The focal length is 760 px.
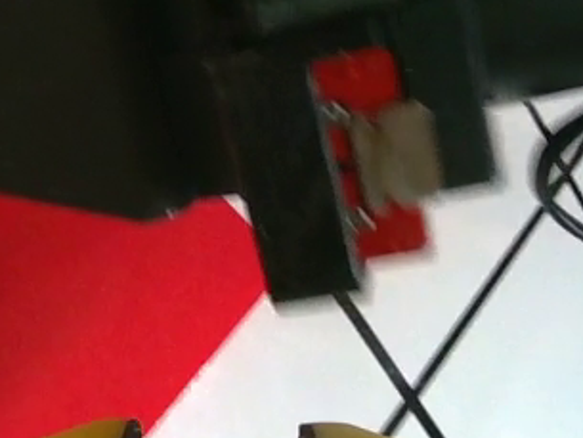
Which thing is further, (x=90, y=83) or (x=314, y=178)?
(x=90, y=83)

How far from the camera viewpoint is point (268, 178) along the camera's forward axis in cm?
6.8

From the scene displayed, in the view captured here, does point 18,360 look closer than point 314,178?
No

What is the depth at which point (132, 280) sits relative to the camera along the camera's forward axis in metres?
0.158

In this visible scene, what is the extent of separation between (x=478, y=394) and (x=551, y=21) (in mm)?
159

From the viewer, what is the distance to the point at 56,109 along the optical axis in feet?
0.297

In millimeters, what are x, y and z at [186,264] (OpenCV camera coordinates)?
(-23, 10, 166)

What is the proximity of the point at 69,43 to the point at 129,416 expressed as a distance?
0.092 metres

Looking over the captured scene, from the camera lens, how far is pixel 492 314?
0.228 meters

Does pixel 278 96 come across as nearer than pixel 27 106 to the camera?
Yes

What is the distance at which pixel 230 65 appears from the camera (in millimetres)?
66

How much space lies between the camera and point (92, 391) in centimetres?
15.0

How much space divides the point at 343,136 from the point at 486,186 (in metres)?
0.013

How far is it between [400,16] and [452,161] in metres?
0.014

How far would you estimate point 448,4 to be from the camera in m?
0.061

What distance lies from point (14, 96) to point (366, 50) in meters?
0.049

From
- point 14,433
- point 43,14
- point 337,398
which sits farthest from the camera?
point 337,398

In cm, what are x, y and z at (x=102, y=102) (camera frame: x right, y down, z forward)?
(-2.3, -1.4, 8.9)

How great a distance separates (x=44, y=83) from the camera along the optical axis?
90 millimetres

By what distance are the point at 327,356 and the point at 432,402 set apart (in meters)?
0.039

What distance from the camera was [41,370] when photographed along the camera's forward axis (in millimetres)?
144

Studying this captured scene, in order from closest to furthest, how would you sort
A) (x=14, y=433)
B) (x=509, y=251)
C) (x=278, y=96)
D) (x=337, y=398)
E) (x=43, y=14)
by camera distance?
1. (x=278, y=96)
2. (x=43, y=14)
3. (x=14, y=433)
4. (x=337, y=398)
5. (x=509, y=251)

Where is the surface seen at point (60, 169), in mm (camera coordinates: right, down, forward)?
(-29, -6, 93)
